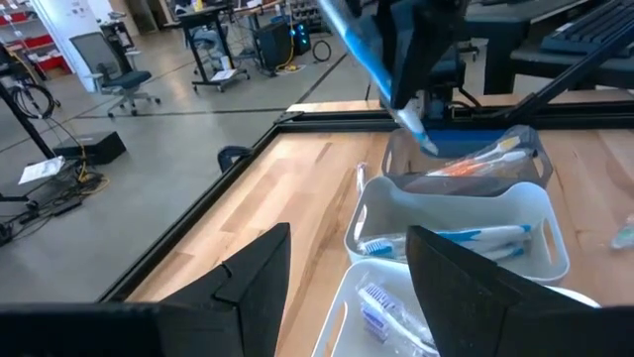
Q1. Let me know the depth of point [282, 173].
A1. 62.4 centimeters

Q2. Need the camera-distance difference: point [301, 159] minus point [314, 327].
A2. 31.3 centimeters

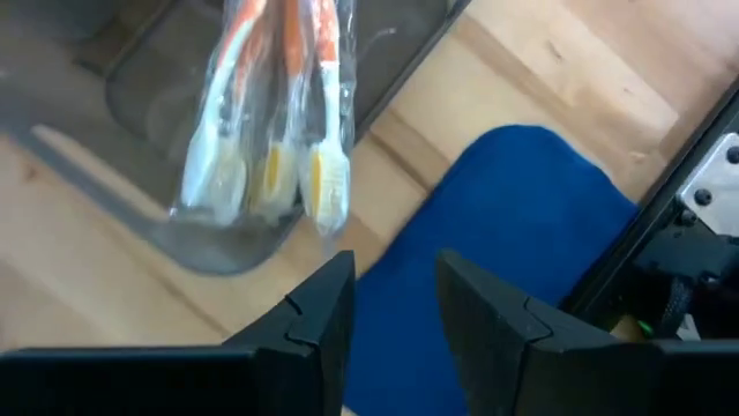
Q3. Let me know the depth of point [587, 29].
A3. 22.0 centimeters

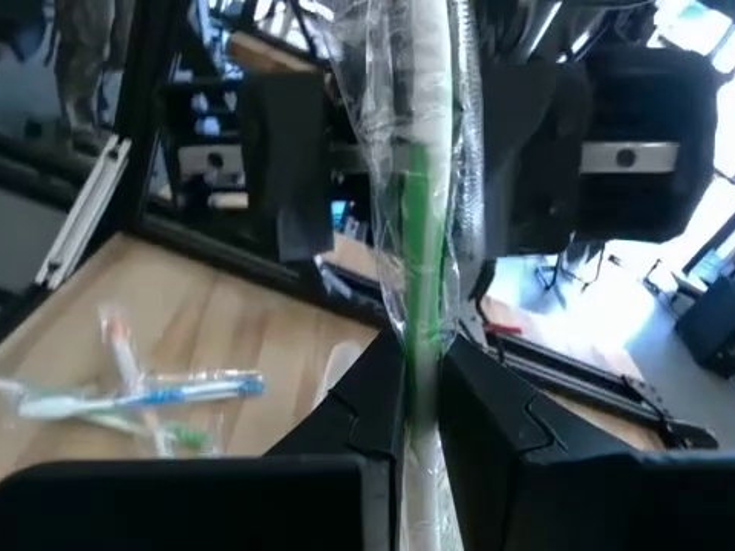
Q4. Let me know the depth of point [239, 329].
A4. 50.0 centimeters

